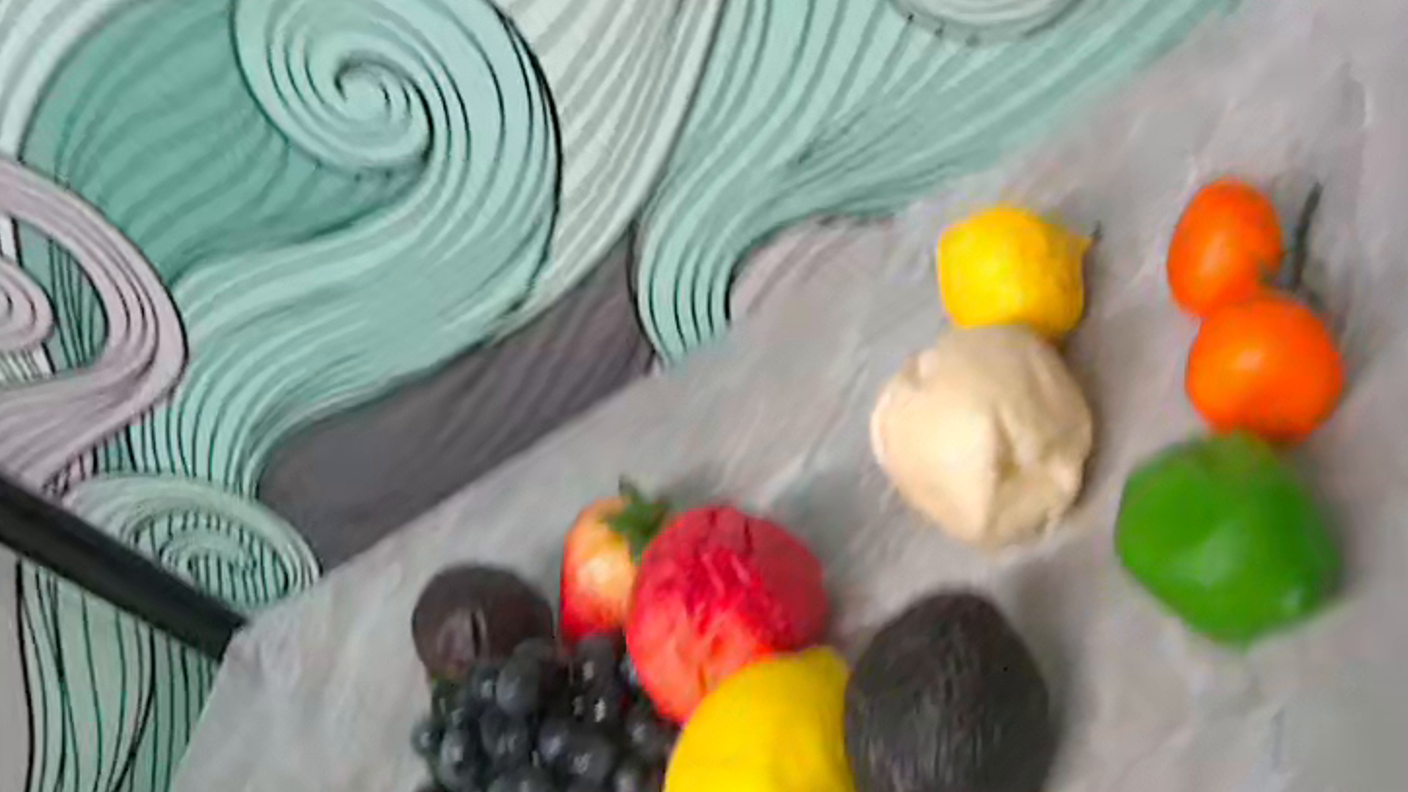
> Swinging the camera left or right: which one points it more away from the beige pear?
Left
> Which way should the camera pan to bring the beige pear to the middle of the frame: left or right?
Right
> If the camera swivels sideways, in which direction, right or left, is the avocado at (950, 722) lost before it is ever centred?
Left
